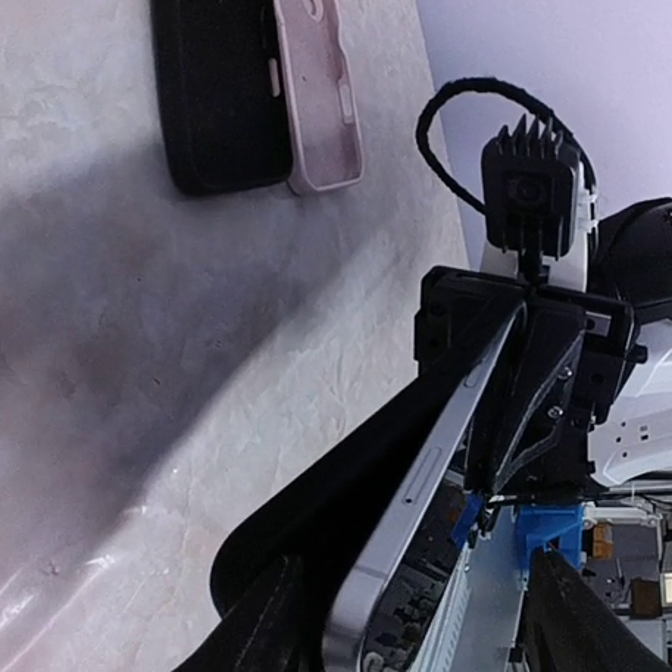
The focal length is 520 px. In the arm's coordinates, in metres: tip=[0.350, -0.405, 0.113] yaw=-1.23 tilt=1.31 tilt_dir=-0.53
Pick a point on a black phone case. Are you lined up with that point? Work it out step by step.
Black phone case: pixel (224, 119)
Where the gripper would land if it went straight down: (89, 519)
Offset right in the image ≈ 0.042 m
Offset up in the image ≈ 0.156 m
Image right, in the arm's axes = (cos(yaw), sin(yaw)) = (cos(-1.23), sin(-1.23)) = (0.334, -0.942)
Image up, in the arm's axes = (-sin(yaw), cos(yaw)) = (0.942, 0.334)
Move = offset right × image right + offset up × image up = 0.042 × (0.334, -0.942) + 0.156 × (0.942, 0.334) = (0.161, 0.013) m
Target = tip + move = (0.350, -0.405) + (0.161, 0.013) = (0.511, -0.392) m
Length of the move = √(0.161² + 0.013²) = 0.162 m
Lined up (within 0.02 m)? 0.162 ≥ 0.02, so no
